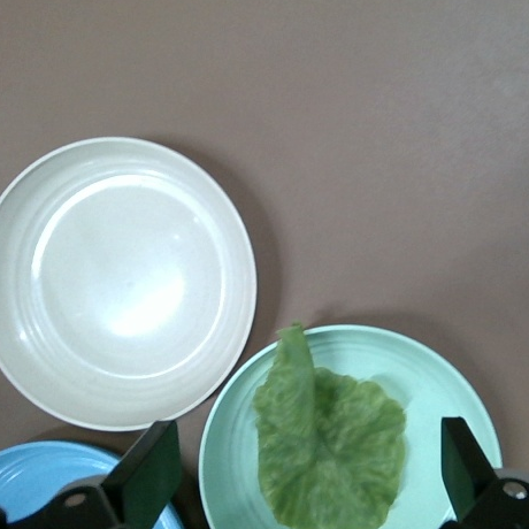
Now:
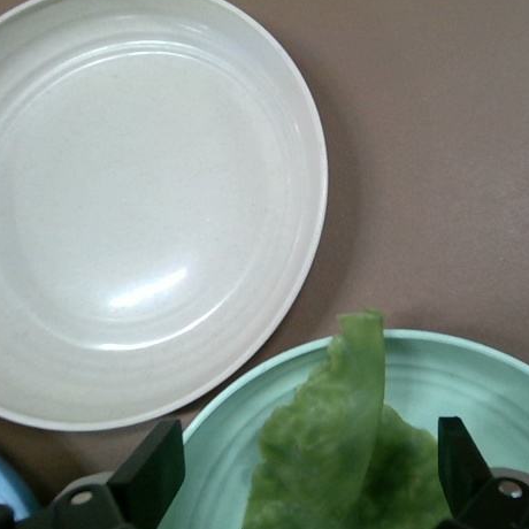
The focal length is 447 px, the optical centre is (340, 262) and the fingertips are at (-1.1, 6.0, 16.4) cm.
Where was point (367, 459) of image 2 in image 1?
[312, 401]
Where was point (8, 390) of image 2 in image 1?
[100, 414]
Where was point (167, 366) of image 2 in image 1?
[188, 377]
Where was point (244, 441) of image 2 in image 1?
[246, 406]
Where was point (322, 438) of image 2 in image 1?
[286, 396]
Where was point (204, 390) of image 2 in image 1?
[216, 385]
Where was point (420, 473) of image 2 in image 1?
[348, 399]
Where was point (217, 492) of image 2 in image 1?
[239, 438]
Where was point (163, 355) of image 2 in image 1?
[184, 371]
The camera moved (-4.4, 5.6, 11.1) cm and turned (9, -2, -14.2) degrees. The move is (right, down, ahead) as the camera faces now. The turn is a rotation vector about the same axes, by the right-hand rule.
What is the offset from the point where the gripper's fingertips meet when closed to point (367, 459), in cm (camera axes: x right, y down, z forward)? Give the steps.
In image 1: (312, 401)
Lens distortion: small
Corrected for the turn = (312, 401) rotated by (-9, 2, 14.2) degrees = (282, 471)
Disparity in x = 282 − 367 = -85 px
Pixels from centre = 282 − 340 = -58 px
Depth = (focal length × move right − pixels from centre × move ahead) / disparity = (447 × (-4.4) − (-58) × 11.1) / (-85) = (-1966.8 − (-643.8)) / (-85) = -1323 / (-85) = 15.6 cm
Right of the camera = (x − centre x) × depth / focal length = (367 − 340) × 15.6 / 447 = 0.9 cm
Down from the camera = (y − centre y) × depth / focal length = (459 − 262) × 15.6 / 447 = 6.9 cm
From the fingertips = (right, down, depth) − fingertips = (0.9, 6.9, 15.6) − (-1.1, 6.0, 16.4) = (2.0, 0.9, -0.8) cm
Is that point where the fingertips would close? yes
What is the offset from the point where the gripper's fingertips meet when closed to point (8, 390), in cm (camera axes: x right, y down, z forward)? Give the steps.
In image 1: (100, 414)
Lens distortion: small
Corrected for the turn = (100, 414) rotated by (-9, 2, 14.2) degrees = (67, 426)
Disparity in x = 67 − 8 = 59 px
Pixels from centre = 67 − 340 = -273 px
Depth = (focal length × move right − pixels from centre × move ahead) / disparity = (447 × (-4.4) − (-273) × 11.1) / 59 = (-1966.8 − (-3030.3)) / 59 = 1063.5 / 59 = 18.0 cm
Right of the camera ≈ -13.6 cm
Down from the camera ≈ 5.2 cm
From the fingertips = (right, down, depth) − fingertips = (-13.6, 5.2, 18.0) − (-1.1, 6.0, 16.4) = (-12.5, -0.8, 1.6) cm
Is that point where the fingertips would close? no
